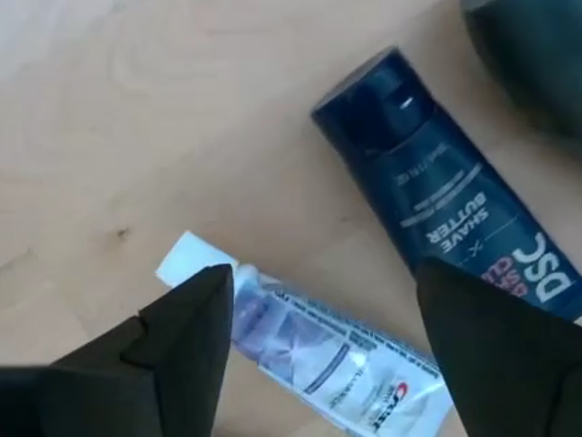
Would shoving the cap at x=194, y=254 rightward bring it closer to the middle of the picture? yes
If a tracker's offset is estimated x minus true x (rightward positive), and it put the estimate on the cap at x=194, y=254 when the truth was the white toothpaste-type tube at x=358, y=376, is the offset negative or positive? negative
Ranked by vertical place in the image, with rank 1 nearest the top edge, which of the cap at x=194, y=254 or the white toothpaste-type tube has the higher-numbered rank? the white toothpaste-type tube
